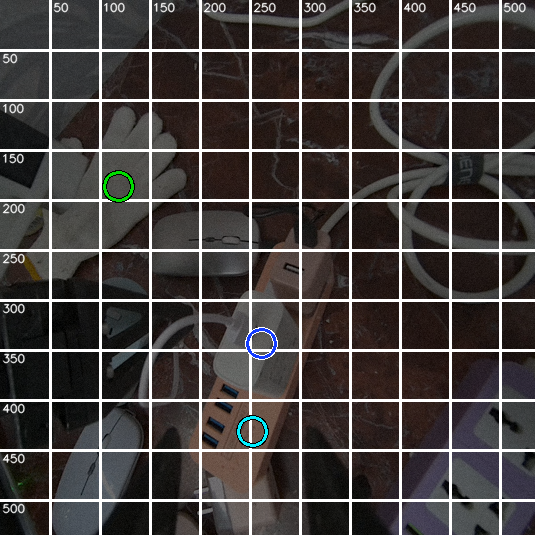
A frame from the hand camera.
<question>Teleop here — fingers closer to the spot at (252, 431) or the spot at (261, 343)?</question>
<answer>The spot at (261, 343)</answer>
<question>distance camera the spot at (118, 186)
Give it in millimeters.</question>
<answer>329 millimetres</answer>
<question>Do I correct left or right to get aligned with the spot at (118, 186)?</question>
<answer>Left</answer>
